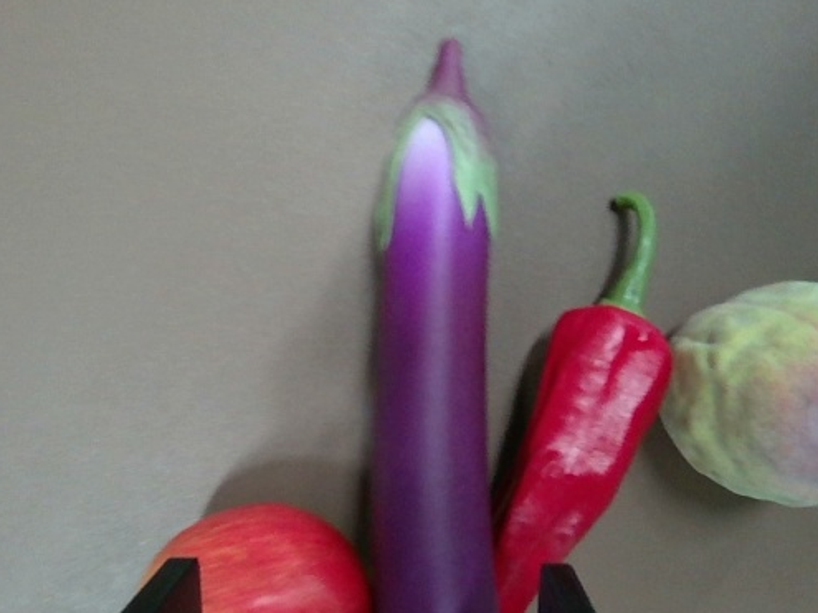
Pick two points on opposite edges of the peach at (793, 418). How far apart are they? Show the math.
Real size ≈ 7.3 cm
Edge pixels: (780, 505), (814, 281)
Size in the image = √((814 - 780)² + (505 - 281)²) = 227 px
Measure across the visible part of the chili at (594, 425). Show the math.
Real size ≈ 3.6 cm
Edge pixels: (534, 408), (640, 439)
Size in the image = √((640 - 534)² + (439 - 408)²) = 110 px
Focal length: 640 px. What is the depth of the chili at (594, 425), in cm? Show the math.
Distance from the camera = focal length · real size / size in the image = 640 · 3.6 / 110 = 20.9 cm
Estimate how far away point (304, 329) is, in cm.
23.6
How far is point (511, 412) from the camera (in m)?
0.245
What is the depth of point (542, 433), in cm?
20.8
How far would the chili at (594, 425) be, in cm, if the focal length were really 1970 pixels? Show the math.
Distance from the camera = focal length · real size / size in the image = 1970 · 3.6 / 110 = 64.5 cm
